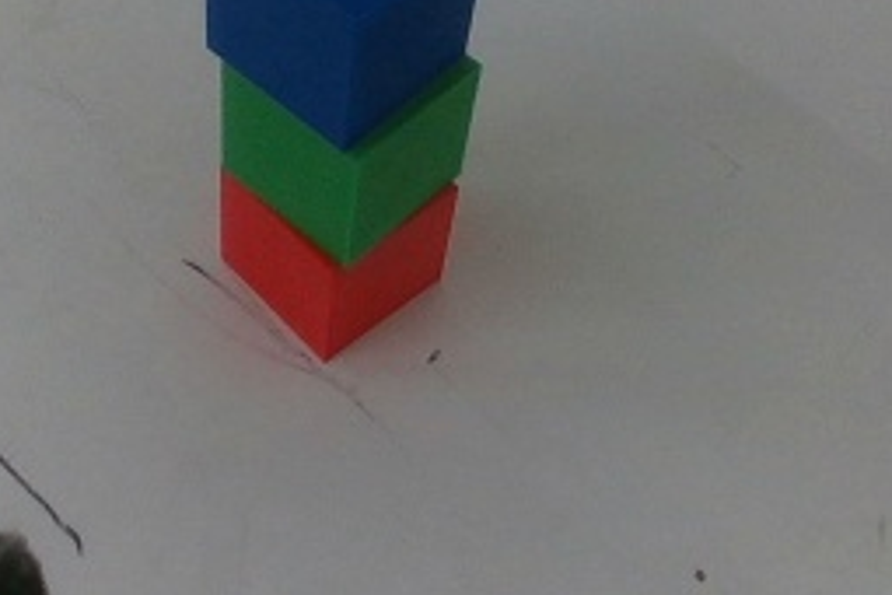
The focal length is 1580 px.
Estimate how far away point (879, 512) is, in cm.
47.4
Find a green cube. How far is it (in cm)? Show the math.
Position in the image: (344, 197)
Endpoints: (229, 167), (459, 161)
Span in pixels = sqrt((459 - 229)**2 + (167 - 161)**2) = 230 px
Physical span ~ 6.6 cm
Depth = focal length * physical span / span in pixels = 1580 * 6.6 / 230 = 45.3 cm
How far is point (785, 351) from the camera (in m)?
0.504
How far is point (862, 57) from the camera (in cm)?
58.4
